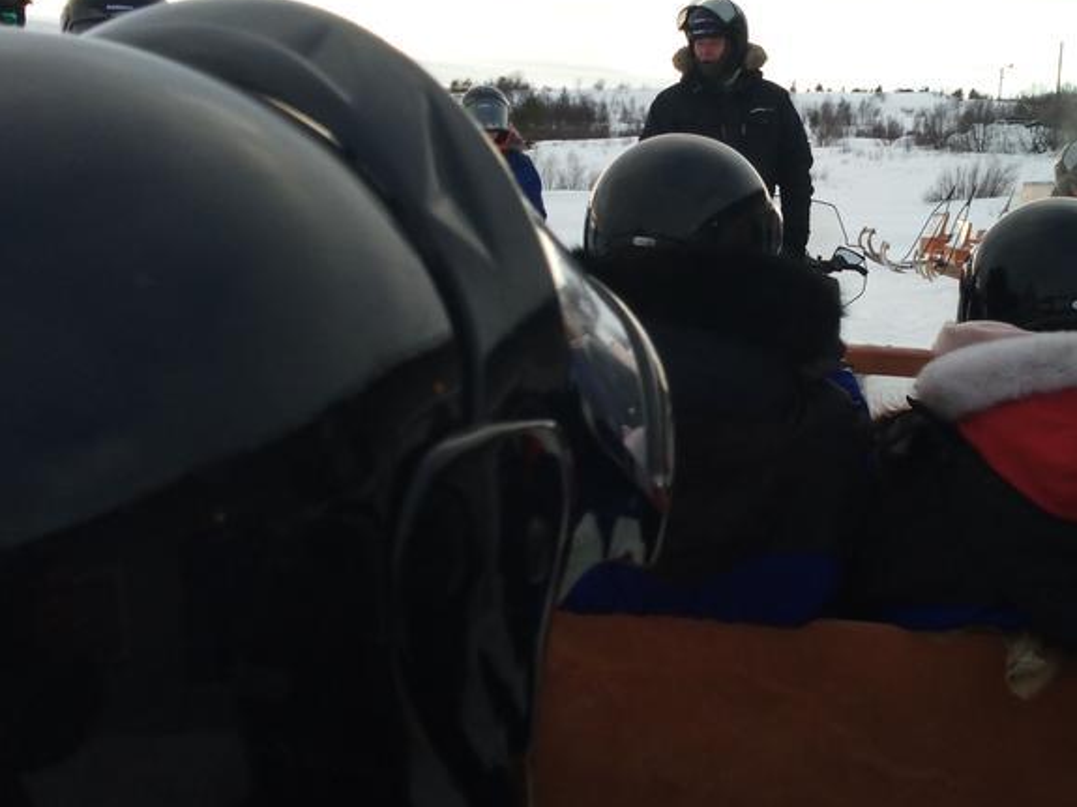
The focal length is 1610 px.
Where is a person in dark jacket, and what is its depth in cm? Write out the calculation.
Pixel: (727, 388)
Edges: (678, 132), (768, 622)
Size in the image = √((768 − 678)² + (622 − 132)²) = 498 px
Actual size ≈ 58.1 cm
Distance = focal length × actual size ÷ size in the image = 1610 × 58.1 ÷ 498 = 187.8 cm
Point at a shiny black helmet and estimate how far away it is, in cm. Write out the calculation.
Pixel: (680, 199)
Edges: (590, 199), (770, 201)
Size in the image = √((770 − 590)² + (201 − 199)²) = 180 px
Actual size ≈ 29.1 cm
Distance = focal length × actual size ÷ size in the image = 1610 × 29.1 ÷ 180 = 260.3 cm
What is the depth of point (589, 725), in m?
1.720
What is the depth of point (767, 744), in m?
1.699
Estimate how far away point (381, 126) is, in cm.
94.4
